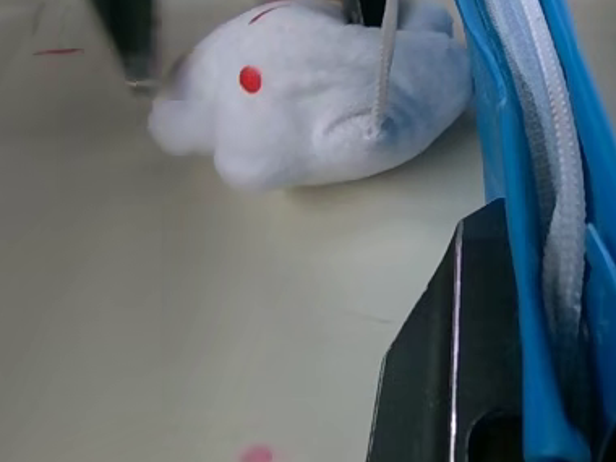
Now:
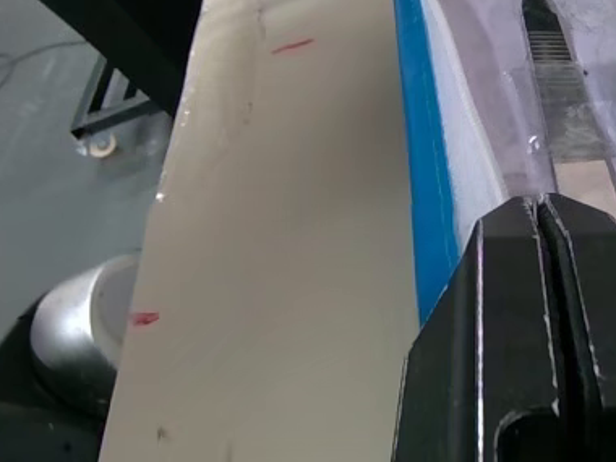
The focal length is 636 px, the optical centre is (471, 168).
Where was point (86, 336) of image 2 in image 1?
out of view
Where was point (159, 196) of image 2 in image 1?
out of view
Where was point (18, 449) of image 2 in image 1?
out of view
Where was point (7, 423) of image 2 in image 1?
out of view
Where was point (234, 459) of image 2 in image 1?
out of view
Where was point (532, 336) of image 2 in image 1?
on the gripper
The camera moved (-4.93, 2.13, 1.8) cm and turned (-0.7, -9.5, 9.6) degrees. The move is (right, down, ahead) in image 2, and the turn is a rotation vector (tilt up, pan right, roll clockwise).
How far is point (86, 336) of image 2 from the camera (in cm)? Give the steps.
In image 1: out of view, so can't triangulate
Estimated depth: about 31.6 cm
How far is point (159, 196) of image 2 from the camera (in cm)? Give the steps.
In image 1: out of view, so can't triangulate
Estimated depth: about 20.2 cm
